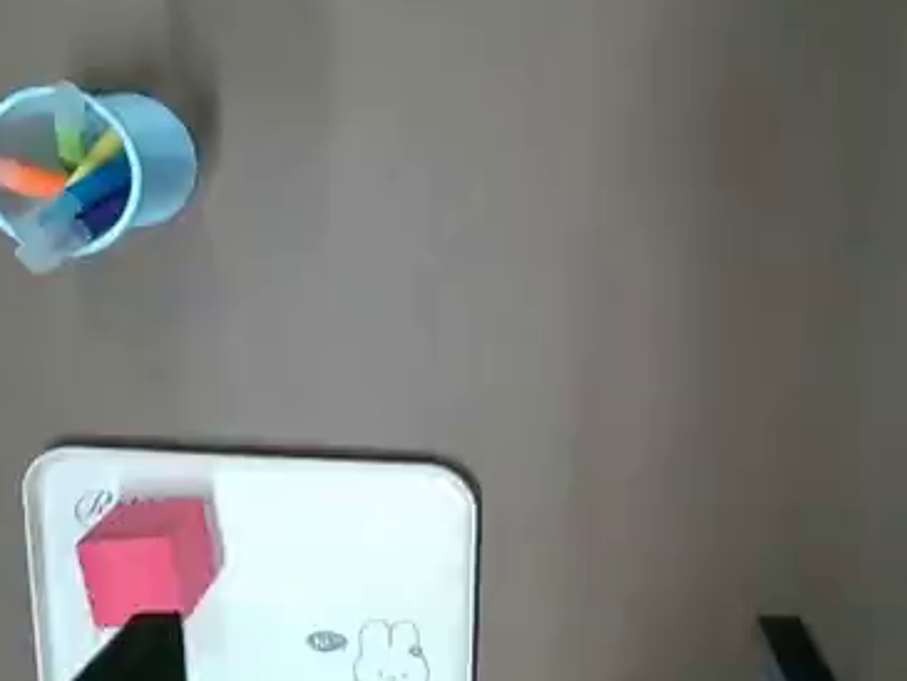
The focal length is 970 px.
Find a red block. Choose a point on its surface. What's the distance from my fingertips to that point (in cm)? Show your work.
Where the fingertips would meet: at (475, 632), depth ≈ 15.6 cm
Red block: at (150, 560), depth ≈ 59.8 cm
Ahead = object depth - fingertip depth = 59.8 - 15.6 = 44.2 cm
Right of the fingertips ≈ -22.6 cm
Down from the fingertips ≈ 9.9 cm
Distance = √(ahead² + right² + down²) = √(44.2² + (-22.6)² + 9.9²) = 50.6 cm
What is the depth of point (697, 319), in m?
0.624
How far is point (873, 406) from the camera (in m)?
0.635
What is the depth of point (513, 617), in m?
0.671
